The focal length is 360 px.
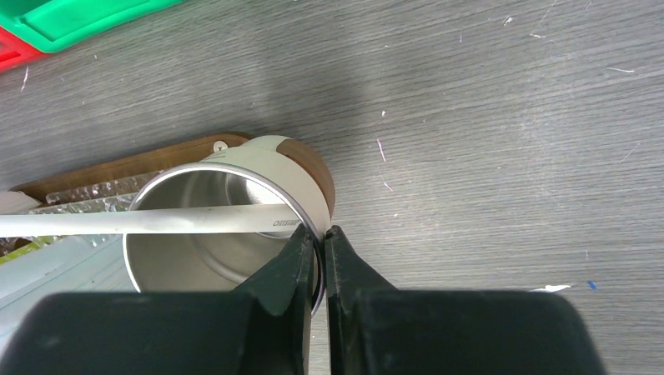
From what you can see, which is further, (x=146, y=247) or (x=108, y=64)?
(x=108, y=64)

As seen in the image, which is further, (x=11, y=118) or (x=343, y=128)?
(x=11, y=118)

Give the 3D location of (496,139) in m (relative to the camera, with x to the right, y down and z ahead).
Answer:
(0.103, -0.030, 0.226)

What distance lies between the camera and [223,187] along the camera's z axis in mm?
172

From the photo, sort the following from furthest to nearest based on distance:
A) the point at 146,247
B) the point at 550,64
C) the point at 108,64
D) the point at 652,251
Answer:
the point at 108,64 > the point at 652,251 > the point at 550,64 > the point at 146,247

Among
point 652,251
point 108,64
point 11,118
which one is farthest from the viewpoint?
point 11,118

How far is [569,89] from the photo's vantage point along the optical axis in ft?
0.679

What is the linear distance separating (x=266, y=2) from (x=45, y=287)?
0.213 meters

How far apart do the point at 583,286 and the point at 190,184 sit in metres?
0.256

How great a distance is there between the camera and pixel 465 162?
0.235 meters

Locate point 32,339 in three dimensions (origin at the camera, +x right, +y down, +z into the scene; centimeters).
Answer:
(-2.7, 1.4, 3.1)

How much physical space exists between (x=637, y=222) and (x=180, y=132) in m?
0.320

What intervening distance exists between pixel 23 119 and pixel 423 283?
1.240 feet

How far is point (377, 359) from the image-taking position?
1.21 inches

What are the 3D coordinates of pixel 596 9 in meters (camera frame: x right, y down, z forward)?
(0.140, -0.094, 0.191)

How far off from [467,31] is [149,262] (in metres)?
0.206

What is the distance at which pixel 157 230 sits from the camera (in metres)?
0.134

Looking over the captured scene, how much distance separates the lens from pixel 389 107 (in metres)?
0.236

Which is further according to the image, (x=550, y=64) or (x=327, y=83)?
(x=327, y=83)

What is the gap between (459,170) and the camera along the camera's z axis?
23.8 centimetres

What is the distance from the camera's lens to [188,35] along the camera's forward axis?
0.253 metres

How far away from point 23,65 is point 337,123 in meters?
0.278

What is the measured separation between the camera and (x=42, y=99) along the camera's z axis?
0.307m
